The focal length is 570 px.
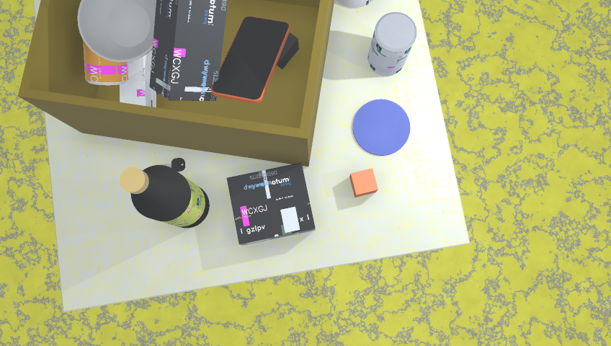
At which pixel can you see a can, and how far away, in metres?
(391, 43), 0.889 metres

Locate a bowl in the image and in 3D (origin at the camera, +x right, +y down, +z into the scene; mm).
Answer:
(117, 27), at (-284, -219, 865)

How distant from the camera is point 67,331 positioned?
1.67m

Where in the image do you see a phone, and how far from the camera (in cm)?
(251, 60), 84.2 cm

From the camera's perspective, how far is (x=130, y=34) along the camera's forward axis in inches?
34.05

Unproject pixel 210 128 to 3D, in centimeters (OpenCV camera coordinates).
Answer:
(-13.3, -6.2, 79.8)

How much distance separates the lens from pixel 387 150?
98.2cm

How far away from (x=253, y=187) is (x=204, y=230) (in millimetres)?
121

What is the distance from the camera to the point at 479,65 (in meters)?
1.78

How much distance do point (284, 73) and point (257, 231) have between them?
0.944ft

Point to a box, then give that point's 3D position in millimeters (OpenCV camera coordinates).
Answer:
(270,204), at (-56, 51, 922)

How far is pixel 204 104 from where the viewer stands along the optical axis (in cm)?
100.0

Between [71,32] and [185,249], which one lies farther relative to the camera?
[185,249]

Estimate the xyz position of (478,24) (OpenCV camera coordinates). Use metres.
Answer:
(0.547, -0.467, 1.805)

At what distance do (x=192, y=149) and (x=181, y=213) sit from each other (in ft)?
0.66

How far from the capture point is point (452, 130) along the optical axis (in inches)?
68.95

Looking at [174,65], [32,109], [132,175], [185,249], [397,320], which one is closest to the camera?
[132,175]

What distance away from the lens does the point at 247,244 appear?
3.117 feet

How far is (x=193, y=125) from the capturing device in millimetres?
796

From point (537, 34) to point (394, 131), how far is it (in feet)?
3.48

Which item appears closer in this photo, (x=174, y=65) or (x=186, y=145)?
(x=174, y=65)
